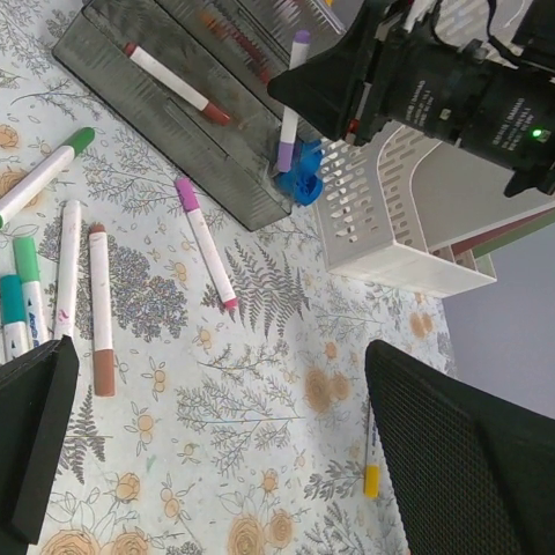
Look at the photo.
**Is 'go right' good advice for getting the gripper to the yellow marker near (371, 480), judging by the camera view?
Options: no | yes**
yes

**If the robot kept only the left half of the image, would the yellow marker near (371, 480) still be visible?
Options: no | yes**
no

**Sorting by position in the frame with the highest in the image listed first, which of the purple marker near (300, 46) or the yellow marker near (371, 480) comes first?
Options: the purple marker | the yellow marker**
the purple marker

